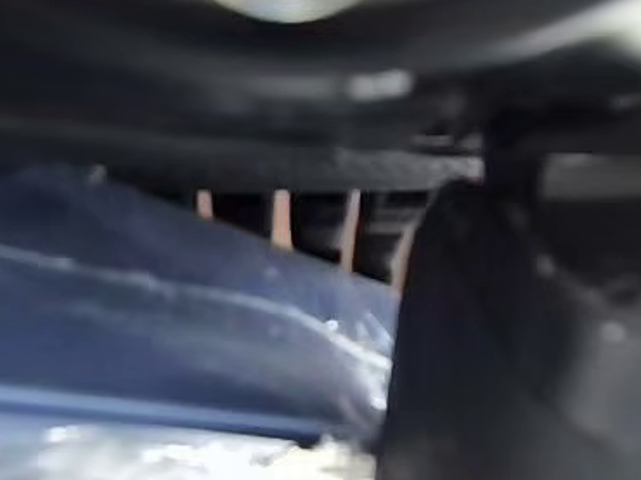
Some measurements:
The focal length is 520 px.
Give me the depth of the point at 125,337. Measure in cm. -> 6.5 cm
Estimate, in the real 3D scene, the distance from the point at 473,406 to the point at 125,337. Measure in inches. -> 1.7 in
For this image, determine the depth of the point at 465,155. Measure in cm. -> 6.2 cm
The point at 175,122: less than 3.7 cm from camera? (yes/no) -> no
